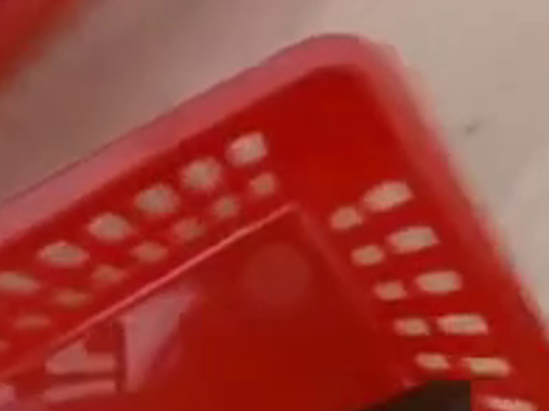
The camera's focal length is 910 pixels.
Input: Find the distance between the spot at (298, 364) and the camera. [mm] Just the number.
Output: 171
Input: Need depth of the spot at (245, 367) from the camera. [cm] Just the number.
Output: 17.0
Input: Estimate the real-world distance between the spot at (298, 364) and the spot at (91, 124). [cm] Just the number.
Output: 5.6
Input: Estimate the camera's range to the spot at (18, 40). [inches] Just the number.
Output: 6.3
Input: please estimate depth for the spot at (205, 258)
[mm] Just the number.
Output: 171
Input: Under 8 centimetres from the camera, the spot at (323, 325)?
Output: no
